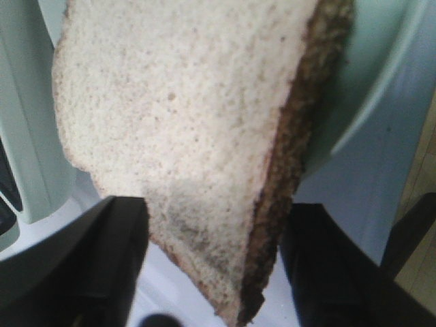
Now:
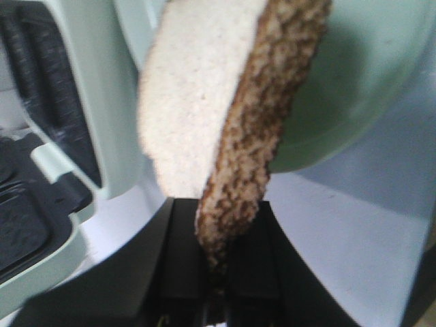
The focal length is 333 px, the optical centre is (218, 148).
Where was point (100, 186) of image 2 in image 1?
[21, 207]
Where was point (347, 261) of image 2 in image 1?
hidden
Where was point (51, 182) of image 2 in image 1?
out of view
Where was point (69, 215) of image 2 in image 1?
out of view
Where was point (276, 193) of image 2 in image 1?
hidden
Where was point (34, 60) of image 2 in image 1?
out of view
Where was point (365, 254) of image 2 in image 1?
hidden
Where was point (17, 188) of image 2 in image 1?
out of view
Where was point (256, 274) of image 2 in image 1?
on the gripper
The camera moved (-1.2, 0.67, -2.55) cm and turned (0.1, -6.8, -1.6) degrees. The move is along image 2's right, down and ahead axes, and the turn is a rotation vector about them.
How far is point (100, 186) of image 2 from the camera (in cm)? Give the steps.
In image 1: (21, 207)
Lens distortion: small
Without the rotation = (21, 207) rotated by (-0.1, 6.8, 1.6) degrees = (70, 199)
Parallax in x = 70 - 100 = -30 px
Pixels from centre = 70 - 218 = -148 px
Depth = (focal length × move right - pixels from centre × move ahead) / parallax = (333 × (-1.2) - (-148) × (-2.55)) / (-30) = (-399.6 - 377.4) / (-30) = -777 / (-30) = 25.9 cm
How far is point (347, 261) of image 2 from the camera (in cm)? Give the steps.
In image 1: hidden, so can't triangulate
Depth ≈ 16.7 cm
